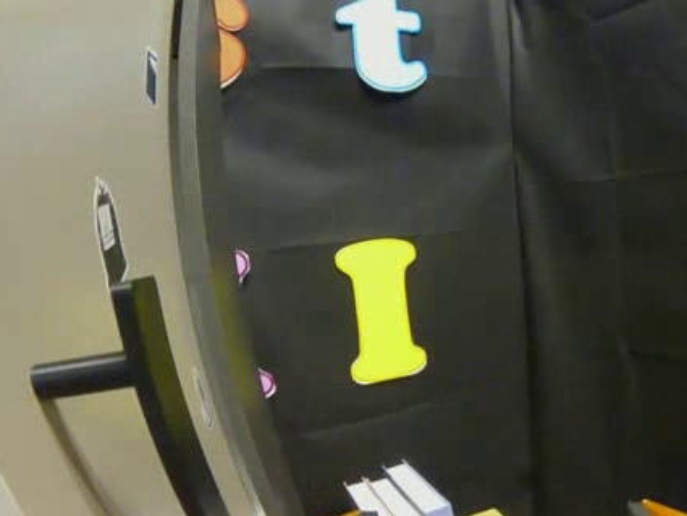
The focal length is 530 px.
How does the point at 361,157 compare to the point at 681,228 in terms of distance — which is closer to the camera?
the point at 681,228

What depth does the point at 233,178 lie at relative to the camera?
39.31 inches

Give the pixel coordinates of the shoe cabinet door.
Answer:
[18, 225]

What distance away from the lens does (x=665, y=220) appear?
2.531 ft

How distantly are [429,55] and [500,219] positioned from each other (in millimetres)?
451

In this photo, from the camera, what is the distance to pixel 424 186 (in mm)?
1084

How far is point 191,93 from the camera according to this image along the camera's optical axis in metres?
0.413

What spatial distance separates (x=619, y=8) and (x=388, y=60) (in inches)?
19.07

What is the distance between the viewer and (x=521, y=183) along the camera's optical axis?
1130mm

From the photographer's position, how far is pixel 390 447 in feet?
3.494

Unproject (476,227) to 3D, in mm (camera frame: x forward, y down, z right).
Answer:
(1111, -77, 281)

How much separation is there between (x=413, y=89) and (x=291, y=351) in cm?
66.4

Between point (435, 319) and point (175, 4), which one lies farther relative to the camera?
point (435, 319)

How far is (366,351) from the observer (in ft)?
3.460

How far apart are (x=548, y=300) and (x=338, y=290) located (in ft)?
1.504

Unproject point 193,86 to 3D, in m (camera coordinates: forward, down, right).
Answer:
(0.413, -0.161, -0.134)

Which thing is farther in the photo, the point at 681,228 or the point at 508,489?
the point at 508,489

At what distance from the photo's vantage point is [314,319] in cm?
103.4
